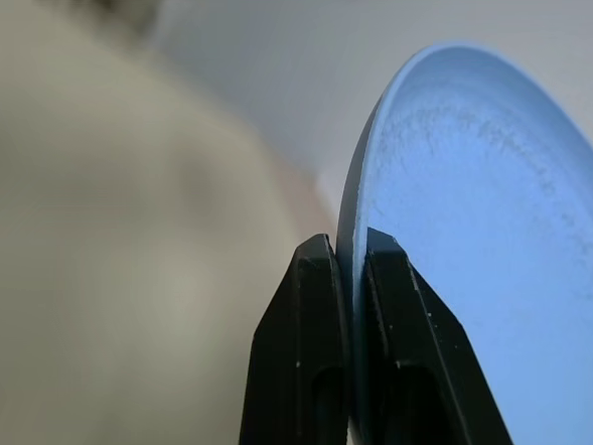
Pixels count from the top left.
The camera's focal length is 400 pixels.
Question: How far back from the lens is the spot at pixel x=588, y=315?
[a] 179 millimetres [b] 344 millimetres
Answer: a

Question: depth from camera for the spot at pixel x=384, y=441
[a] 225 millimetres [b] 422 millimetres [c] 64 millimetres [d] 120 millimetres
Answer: c

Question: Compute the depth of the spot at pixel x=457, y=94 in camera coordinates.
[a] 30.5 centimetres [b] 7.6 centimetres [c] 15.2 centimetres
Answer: c

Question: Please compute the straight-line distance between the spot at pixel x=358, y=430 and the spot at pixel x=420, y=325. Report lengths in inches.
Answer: 0.8 inches.

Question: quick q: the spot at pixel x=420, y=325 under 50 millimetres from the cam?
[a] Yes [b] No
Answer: b

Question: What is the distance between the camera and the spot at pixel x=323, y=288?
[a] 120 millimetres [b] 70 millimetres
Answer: b

